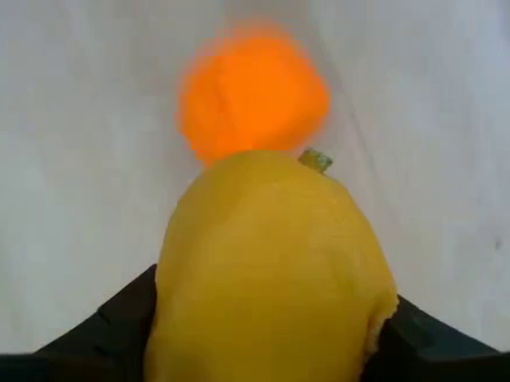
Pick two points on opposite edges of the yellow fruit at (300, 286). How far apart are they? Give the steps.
Real size ≈ 5.0 cm
Endpoints: (157, 286), (394, 286)
Size in the image = 394 - 157 = 237 px
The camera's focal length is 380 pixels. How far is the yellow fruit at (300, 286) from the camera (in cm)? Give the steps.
Depth = focal length × real size / size in the image = 380 × 5.0 / 237 = 8.0 cm
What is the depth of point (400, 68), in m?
0.23
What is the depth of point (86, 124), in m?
0.24
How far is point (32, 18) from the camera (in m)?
0.25
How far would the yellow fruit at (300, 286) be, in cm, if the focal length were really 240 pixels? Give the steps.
Depth = focal length × real size / size in the image = 240 × 5.0 / 237 = 5.1 cm
